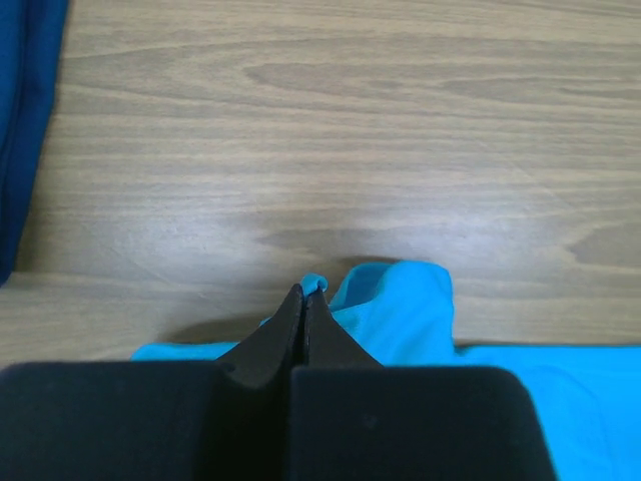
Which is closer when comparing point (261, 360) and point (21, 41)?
point (261, 360)

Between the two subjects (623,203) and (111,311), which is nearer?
(111,311)

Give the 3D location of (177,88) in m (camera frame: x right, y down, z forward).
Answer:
(-0.080, -0.086, 0.215)

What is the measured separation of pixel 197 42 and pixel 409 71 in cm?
12.0

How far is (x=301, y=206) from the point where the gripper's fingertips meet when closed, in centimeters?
8.5

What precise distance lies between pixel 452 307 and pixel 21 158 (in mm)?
239

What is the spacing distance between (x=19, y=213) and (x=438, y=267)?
22.4 cm

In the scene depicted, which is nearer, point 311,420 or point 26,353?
point 311,420

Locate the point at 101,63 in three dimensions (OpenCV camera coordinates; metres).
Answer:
(-0.121, -0.099, 0.211)

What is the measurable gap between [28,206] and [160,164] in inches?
2.89

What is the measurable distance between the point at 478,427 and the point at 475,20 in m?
0.259

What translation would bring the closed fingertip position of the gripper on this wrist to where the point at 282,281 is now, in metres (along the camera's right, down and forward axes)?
(-0.017, 0.002, 0.075)

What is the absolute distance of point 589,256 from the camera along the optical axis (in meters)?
0.241

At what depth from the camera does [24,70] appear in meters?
0.195

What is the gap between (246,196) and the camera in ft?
0.725

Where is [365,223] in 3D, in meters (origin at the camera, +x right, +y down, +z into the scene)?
(0.024, -0.012, 0.227)

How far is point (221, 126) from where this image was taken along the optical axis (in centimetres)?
21.8

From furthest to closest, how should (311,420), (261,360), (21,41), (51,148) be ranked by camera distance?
(51,148) → (21,41) → (261,360) → (311,420)

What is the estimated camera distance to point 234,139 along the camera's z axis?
219 mm

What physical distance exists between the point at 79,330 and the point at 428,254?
0.202 metres

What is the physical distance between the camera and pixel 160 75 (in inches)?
8.43

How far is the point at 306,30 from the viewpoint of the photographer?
220mm

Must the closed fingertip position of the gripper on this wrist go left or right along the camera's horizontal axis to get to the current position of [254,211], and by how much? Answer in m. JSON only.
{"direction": "left", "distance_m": 0.032}

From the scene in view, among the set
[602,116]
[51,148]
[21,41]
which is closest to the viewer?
[21,41]

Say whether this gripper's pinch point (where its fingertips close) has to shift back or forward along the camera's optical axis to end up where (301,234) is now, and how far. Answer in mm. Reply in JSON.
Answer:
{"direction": "forward", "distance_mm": 75}

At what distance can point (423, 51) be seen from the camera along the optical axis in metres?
0.227

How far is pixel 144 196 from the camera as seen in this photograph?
21.6cm
